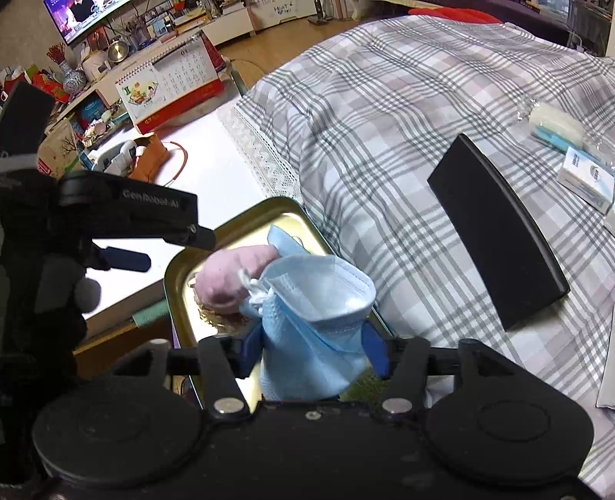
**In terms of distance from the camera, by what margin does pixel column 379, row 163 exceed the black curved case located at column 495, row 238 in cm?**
~10.9 cm

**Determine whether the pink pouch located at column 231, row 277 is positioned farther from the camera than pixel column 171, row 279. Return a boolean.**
False

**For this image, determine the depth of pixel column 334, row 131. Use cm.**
~34.9 cm

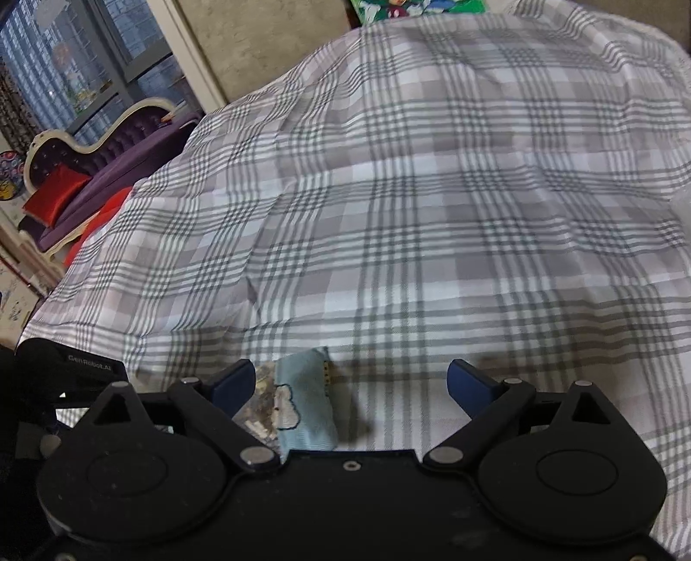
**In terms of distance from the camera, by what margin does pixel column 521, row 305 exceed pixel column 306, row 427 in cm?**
~4.3 cm

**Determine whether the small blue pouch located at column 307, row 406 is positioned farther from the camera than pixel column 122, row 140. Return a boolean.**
False

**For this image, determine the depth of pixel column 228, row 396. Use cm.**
~10.1 cm

